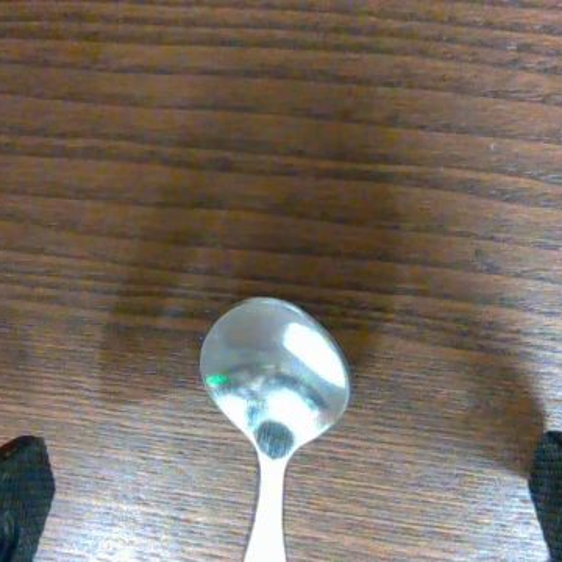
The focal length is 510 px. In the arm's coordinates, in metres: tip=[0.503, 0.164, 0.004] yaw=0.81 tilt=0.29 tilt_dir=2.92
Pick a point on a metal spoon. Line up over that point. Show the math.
Metal spoon: at (273, 369)
Going straight down, the gripper lands at: (292, 450)
Error right in the picture ≈ -0.003 m
Error up in the picture ≈ 0.018 m
Picture right, in the arm's axes = (cos(yaw), sin(yaw)) = (cos(0.81), sin(0.81)) = (0.689, 0.724)
Picture up, in the arm's axes = (-sin(yaw), cos(yaw)) = (-0.724, 0.689)
Move = error right × picture right + error up × picture up = -0.003 × (0.689, 0.724) + 0.018 × (-0.724, 0.689) = (-0.015, 0.010) m
Target = tip + move = (0.503, 0.164) + (-0.015, 0.010) = (0.488, 0.174) m
Distance to move = √((-0.015)² + 0.010²) = 0.018 m
Lined up before the move (within 0.02 m)? 0.018 < 0.02, so yes
